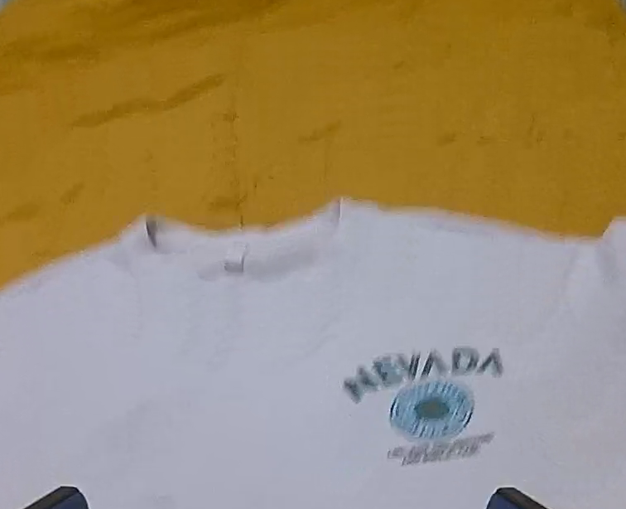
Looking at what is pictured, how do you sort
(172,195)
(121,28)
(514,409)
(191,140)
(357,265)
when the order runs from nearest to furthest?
1. (514,409)
2. (357,265)
3. (172,195)
4. (191,140)
5. (121,28)

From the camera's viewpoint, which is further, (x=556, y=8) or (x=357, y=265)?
(x=556, y=8)

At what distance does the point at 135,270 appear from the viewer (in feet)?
1.48

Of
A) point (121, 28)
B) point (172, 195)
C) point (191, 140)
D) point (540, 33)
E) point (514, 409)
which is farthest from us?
point (121, 28)

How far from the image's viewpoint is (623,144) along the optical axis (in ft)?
1.89

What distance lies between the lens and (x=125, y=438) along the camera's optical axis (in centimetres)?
31.3

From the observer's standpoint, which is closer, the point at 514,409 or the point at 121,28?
the point at 514,409

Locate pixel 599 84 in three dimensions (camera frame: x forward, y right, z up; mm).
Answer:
(750, 377, 240)

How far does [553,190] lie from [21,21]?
1.24m

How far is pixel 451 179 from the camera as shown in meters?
0.53

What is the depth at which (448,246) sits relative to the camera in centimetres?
43.4

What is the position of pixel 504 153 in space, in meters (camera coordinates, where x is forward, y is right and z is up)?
(0.566, 0.179, 0.099)

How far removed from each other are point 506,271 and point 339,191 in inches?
6.93

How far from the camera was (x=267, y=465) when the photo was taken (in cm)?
29.0

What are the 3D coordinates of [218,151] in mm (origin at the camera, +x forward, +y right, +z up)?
(644, -98, 110)

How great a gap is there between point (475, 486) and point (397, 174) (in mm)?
330

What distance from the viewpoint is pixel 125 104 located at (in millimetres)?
871

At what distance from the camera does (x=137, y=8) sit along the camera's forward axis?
1.24 m

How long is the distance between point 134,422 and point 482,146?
41.6cm

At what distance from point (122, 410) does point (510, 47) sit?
0.82m

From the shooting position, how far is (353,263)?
0.43 meters

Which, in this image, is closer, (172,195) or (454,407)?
(454,407)

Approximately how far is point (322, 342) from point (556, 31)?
2.904ft
